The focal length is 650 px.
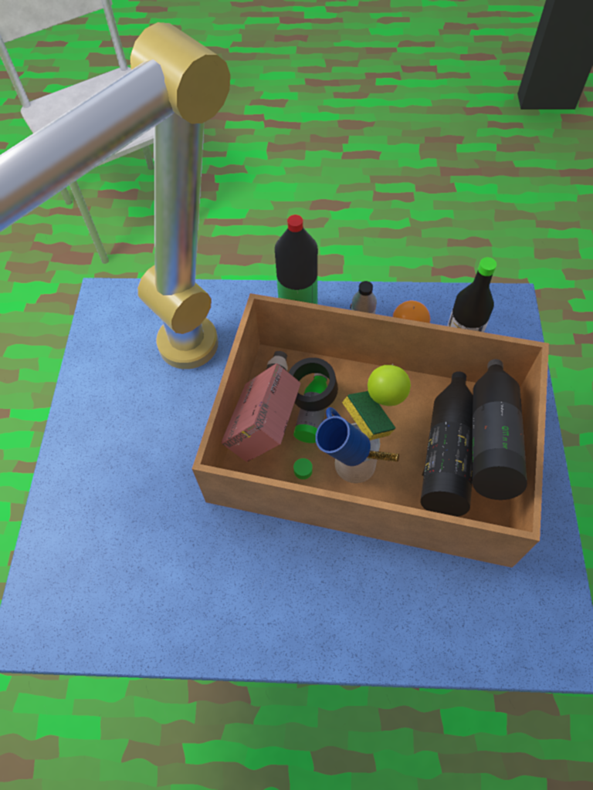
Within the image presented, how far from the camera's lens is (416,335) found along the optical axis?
131.4 cm

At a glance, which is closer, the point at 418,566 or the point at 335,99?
the point at 418,566

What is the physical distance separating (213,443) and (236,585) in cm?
26.8

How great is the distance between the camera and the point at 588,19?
101.27 inches

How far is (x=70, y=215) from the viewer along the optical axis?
2.676 meters

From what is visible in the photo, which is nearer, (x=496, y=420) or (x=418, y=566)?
(x=496, y=420)

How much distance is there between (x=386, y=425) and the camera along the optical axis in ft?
4.029

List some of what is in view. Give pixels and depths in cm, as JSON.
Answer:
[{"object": "sponge", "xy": [368, 415], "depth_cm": 122.3}]

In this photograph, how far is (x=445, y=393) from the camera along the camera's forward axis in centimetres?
128.1

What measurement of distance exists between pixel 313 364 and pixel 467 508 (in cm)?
41.3

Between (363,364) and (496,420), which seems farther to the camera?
(363,364)

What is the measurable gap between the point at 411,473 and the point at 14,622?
2.627 feet

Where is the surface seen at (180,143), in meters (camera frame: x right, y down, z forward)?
(-0.185, -0.399, 1.031)

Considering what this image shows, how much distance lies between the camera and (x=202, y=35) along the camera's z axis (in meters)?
3.273

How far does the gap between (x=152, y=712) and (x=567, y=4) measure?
2.885m

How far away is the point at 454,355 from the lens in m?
1.342

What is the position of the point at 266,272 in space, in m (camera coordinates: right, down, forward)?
(-0.115, -0.471, 2.502)

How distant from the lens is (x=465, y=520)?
42.83 inches
